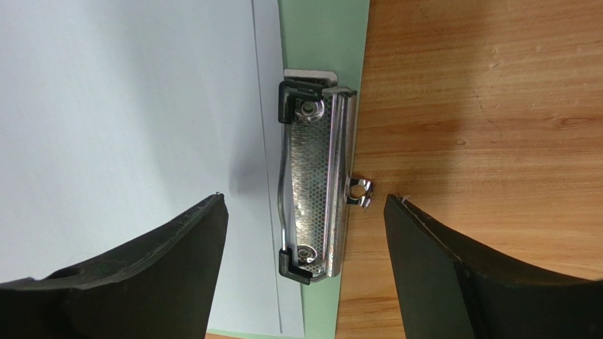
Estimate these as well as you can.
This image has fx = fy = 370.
Operator: Estimate the distance that separates the folder at (322, 8) and the spot at (323, 188). Give it in centimeters.
Robot: ~6.4 centimeters
Operator: Give the depth of the folder at (322, 8) relative to the camera. Give it in centimeters.
Robot: ~11.9 centimeters
Operator: What's the camera depth reading for the spot at (274, 186), in centimeters?
Robot: ~15.8 centimeters
Operator: Hey, which is nearer the camera, the spot at (323, 188) or the spot at (468, 288)?
Robot: the spot at (468, 288)
Operator: Can you tell how far the spot at (578, 272) is from the camera, in centimeters?
Robot: ~16.0 centimeters
Operator: So is the spot at (381, 199) further from the camera than 10 centimeters, would you say?
Robot: yes
Operator: how far the spot at (578, 272) from the spot at (71, 144)
Give it in centimeters.
Robot: ~23.0 centimeters
Operator: Please tell me the depth of the spot at (71, 144) as seen from the camera. Give it in centimeters.
Robot: ~16.4 centimeters
